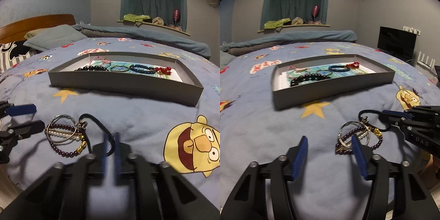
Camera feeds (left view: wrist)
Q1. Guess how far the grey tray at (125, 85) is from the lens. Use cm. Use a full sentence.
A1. The distance from the camera to the grey tray at (125, 85) comes out to 14.8 centimeters.

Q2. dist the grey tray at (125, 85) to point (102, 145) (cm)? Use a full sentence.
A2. The 3D distance between the grey tray at (125, 85) and point (102, 145) comes to 9.2 centimeters.

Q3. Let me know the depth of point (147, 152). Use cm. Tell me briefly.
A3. The photo places point (147, 152) at a depth of 10.0 centimeters.

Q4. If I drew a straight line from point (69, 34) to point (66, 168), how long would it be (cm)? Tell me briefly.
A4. From point (69, 34) to point (66, 168) it is 128.8 centimeters.

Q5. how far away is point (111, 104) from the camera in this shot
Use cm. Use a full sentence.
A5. From the look of it, point (111, 104) is 14.7 centimeters from the camera.

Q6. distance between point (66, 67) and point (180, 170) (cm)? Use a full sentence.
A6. The direct distance between point (66, 67) and point (180, 170) works out to 30.8 centimeters.

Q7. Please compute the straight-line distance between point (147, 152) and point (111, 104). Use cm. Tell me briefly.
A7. The distance of point (147, 152) from point (111, 104) is about 8.0 centimeters.

